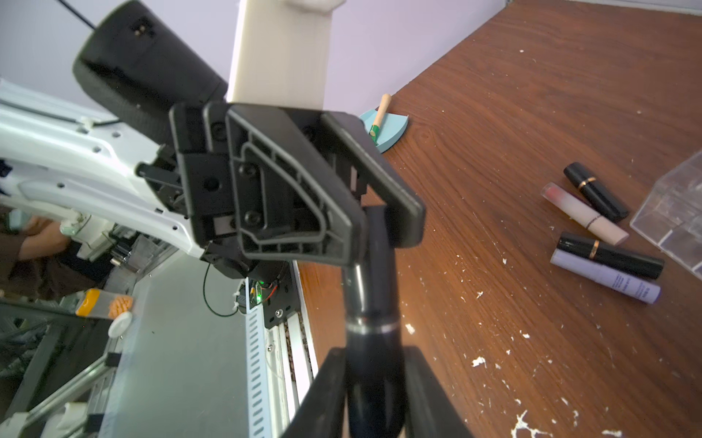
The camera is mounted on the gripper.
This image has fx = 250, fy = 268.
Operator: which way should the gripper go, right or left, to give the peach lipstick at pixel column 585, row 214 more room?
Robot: left
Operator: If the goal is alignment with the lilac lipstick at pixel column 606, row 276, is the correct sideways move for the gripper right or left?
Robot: right
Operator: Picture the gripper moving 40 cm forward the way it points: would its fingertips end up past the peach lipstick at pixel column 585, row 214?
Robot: Yes.
